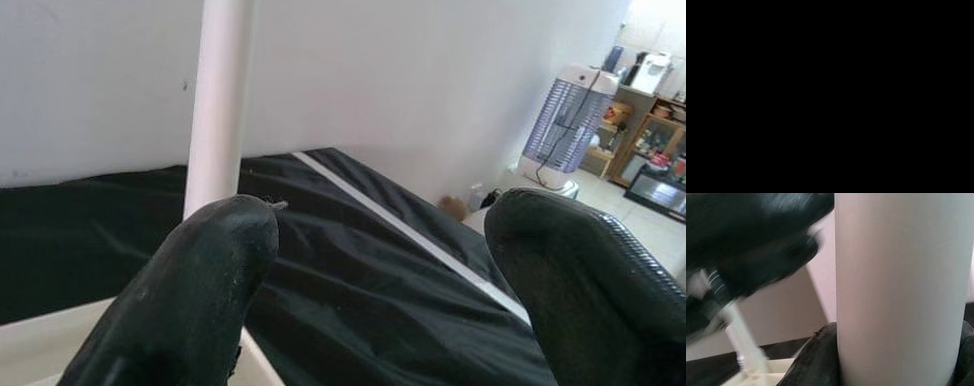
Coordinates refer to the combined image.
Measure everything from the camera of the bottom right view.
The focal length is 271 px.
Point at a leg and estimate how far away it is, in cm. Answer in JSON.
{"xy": [902, 285], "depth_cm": 5.9}
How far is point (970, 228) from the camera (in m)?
0.062
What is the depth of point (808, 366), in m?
0.066
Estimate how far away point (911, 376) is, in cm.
6.4
